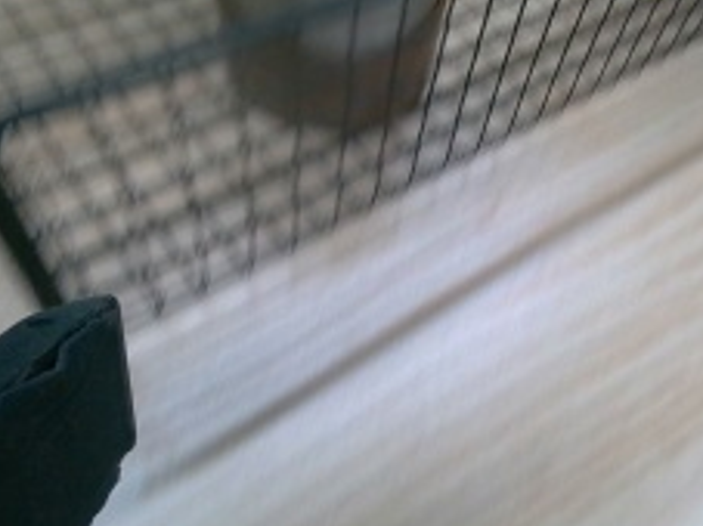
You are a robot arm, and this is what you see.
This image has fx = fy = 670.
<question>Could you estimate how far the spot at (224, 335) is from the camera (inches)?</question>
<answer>6.8</answer>
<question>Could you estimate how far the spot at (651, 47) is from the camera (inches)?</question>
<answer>9.8</answer>
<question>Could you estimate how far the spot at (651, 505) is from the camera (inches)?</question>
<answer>6.2</answer>
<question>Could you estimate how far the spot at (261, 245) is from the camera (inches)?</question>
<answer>7.4</answer>
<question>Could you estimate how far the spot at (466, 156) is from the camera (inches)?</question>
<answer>8.4</answer>
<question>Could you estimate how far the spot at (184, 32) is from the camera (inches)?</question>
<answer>9.2</answer>
